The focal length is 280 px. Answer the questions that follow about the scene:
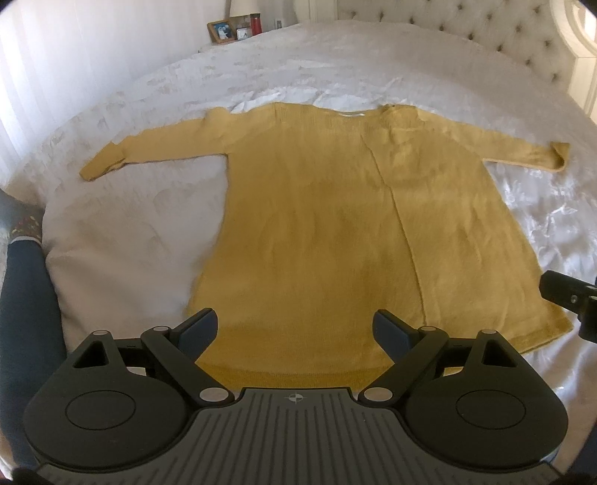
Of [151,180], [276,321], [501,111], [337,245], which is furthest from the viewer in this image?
[501,111]

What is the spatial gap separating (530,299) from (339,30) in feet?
3.976

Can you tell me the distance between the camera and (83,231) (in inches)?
11.59

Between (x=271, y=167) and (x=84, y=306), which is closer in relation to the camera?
(x=84, y=306)

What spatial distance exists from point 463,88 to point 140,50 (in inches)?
60.34

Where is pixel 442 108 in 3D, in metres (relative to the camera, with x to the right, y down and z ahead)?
(0.313, -0.304, 0.483)

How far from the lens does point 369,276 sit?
0.246 metres

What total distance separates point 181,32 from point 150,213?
63.44 inches

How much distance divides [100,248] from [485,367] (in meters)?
0.362

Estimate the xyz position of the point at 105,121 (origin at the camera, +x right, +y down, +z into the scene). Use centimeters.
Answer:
(-44.7, -30.3, 48.9)

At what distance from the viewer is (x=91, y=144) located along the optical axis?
0.435 m

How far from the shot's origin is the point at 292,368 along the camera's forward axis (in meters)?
0.201

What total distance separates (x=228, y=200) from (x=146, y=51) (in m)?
1.491

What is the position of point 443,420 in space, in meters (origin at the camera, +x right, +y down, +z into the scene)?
(0.033, 0.038, 0.048)

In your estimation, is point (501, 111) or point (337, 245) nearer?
point (337, 245)

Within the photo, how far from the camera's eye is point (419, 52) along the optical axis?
748mm

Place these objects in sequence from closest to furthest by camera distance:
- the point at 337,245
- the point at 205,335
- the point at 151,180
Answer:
the point at 205,335, the point at 337,245, the point at 151,180

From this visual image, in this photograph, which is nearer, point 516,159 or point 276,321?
point 276,321

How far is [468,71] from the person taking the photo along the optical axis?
0.658 meters

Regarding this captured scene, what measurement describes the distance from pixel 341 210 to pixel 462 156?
251 millimetres

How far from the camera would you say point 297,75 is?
1.882 feet

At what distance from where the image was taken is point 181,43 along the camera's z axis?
1.224m

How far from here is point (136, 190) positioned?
0.333 m
